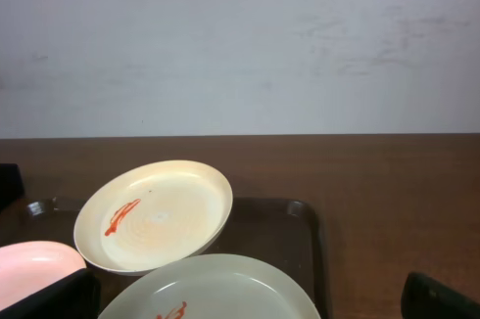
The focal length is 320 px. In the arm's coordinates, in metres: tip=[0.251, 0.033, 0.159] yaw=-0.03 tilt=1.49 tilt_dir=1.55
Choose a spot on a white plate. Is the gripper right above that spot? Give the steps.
White plate: pixel (246, 306)
Spot straight below the gripper: below the picture
Gap right in the picture: about -0.017 m
Gap up in the picture: about 0.124 m
Picture right, in the arm's axes = (cos(yaw), sin(yaw)) = (cos(-0.03), sin(-0.03)) = (1.000, -0.030)
Picture up, in the arm's axes = (-sin(yaw), cos(yaw)) = (0.030, 1.000)
Move = gap right * picture right + gap up * picture up = -0.017 * (1.000, -0.030) + 0.124 * (0.030, 1.000) = (-0.013, 0.125) m
Target = tip + move = (0.251, 0.033) + (-0.013, 0.125) = (0.238, 0.158) m
Distance to move = sqrt((-0.013)^2 + 0.125^2) = 0.126 m
Lined up (within 0.02 m)? 0.126 >= 0.02, so no
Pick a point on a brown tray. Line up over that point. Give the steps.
Brown tray: pixel (272, 233)
Spot straight below the gripper: below the picture
Gap right in the picture: about 0.012 m
Gap up in the picture: about 0.224 m
Picture right, in the arm's axes = (cos(yaw), sin(yaw)) = (cos(-0.03), sin(-0.03)) = (1.000, -0.030)
Picture up, in the arm's axes = (-sin(yaw), cos(yaw)) = (0.030, 1.000)
Move = gap right * picture right + gap up * picture up = 0.012 * (1.000, -0.030) + 0.224 * (0.030, 1.000) = (0.019, 0.224) m
Target = tip + move = (0.251, 0.033) + (0.019, 0.224) = (0.270, 0.257) m
Distance to move = sqrt(0.019^2 + 0.224^2) = 0.225 m
Lined up before moving (within 0.02 m)? 0.225 >= 0.02, so no
